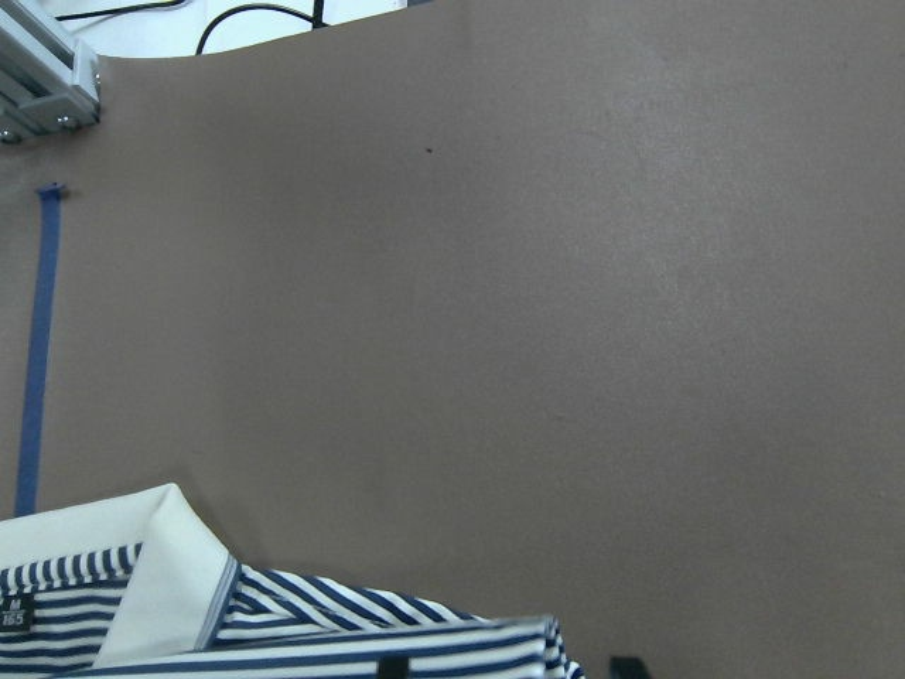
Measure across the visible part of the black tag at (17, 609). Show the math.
True span: about 1.4 cm
Edge pixels: (17, 594), (17, 631)
Span in pixels = 631 - 594 = 37 px
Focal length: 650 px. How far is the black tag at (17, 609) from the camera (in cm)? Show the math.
Depth = focal length * true span / span in pixels = 650 * 1.4 / 37 = 24.6 cm
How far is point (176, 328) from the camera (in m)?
0.281
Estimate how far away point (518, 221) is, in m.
0.266
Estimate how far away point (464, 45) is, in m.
0.294
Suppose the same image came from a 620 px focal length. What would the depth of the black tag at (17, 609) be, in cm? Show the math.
Depth = focal length * true span / span in pixels = 620 * 1.4 / 37 = 23.5 cm
